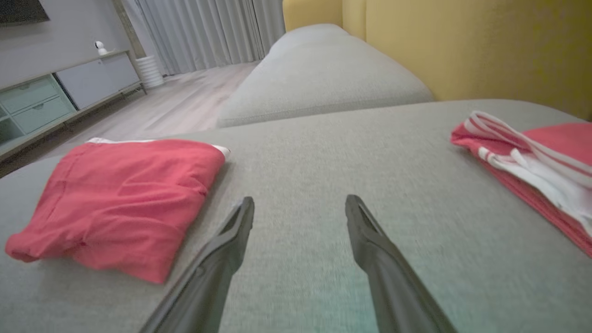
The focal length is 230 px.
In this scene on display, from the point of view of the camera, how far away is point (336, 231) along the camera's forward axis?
17.3 centimetres

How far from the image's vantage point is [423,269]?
0.14 meters

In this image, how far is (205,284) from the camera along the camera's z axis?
0.07m

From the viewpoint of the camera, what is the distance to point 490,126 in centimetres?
20.0

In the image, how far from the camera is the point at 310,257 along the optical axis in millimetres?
161

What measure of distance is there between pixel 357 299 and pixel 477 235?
97mm

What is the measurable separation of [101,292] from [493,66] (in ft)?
2.19

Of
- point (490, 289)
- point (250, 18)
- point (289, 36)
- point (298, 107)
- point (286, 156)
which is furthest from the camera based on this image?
point (250, 18)

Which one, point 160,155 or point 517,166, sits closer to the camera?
point 517,166

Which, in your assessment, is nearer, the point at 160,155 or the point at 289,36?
the point at 160,155

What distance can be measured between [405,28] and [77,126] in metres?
2.79

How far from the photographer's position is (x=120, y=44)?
8.514ft

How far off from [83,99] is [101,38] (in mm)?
1000

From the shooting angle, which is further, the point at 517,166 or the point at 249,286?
the point at 517,166

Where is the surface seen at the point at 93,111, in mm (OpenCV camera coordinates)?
(-2138, -779, 2318)

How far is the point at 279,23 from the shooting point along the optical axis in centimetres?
306.3

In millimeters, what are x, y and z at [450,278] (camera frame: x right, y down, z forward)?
(94, 57, 137)

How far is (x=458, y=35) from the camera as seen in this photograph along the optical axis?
1.504 ft

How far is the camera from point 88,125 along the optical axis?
2037mm

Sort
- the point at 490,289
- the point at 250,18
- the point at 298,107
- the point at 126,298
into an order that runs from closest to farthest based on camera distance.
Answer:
the point at 490,289 < the point at 126,298 < the point at 298,107 < the point at 250,18

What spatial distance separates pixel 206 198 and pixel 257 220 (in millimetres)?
67

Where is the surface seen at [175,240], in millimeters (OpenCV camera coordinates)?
(-92, 43, 173)

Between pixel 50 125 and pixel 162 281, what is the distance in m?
2.37
